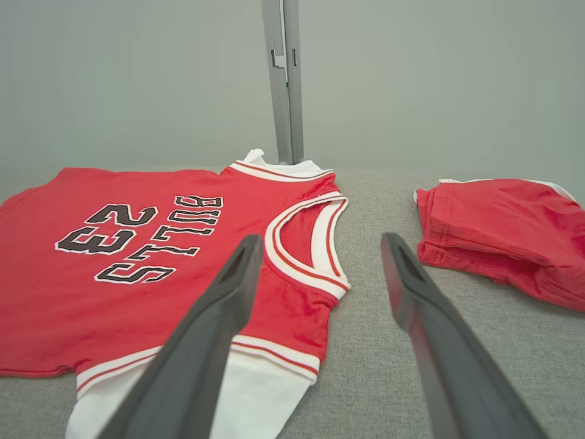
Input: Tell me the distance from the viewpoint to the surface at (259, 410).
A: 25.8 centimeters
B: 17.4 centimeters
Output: B
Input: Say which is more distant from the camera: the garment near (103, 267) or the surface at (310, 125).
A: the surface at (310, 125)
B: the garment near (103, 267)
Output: A
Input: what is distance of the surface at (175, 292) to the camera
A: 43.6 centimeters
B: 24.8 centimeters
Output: B
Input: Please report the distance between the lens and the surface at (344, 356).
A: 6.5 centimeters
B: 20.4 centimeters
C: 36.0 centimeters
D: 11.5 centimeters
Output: B
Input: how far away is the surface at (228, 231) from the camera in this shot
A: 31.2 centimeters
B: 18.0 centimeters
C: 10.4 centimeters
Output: A
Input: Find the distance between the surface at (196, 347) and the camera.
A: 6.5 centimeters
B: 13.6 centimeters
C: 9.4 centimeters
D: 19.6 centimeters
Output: A
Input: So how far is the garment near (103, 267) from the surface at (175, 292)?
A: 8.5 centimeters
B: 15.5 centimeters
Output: A
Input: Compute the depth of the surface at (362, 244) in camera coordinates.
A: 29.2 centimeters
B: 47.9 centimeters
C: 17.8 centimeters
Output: A
